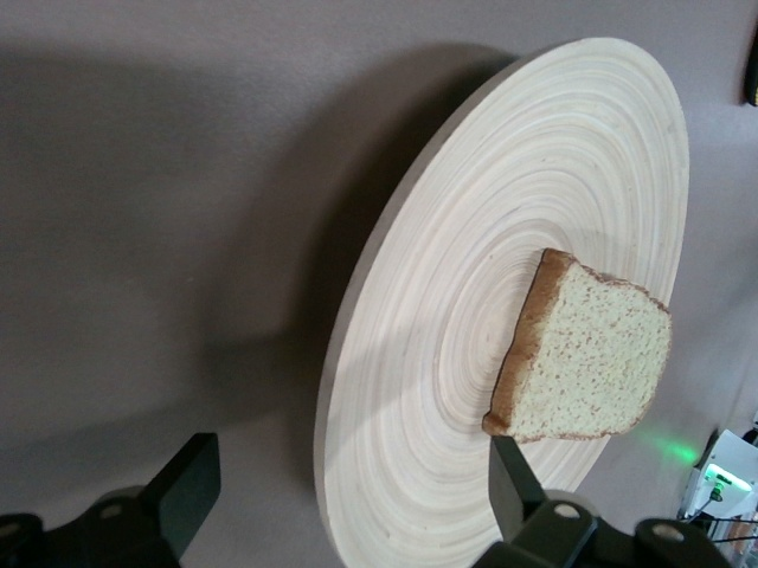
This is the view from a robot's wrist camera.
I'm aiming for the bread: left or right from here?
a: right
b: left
a

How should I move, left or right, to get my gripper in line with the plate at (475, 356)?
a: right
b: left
a

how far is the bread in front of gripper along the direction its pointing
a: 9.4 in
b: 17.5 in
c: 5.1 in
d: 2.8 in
c

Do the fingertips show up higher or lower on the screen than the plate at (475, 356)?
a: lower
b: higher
a

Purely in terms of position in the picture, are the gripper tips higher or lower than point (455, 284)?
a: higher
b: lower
b

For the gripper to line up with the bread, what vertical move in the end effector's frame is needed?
Up: 0.2 in.

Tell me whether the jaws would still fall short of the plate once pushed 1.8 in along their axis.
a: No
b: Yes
b

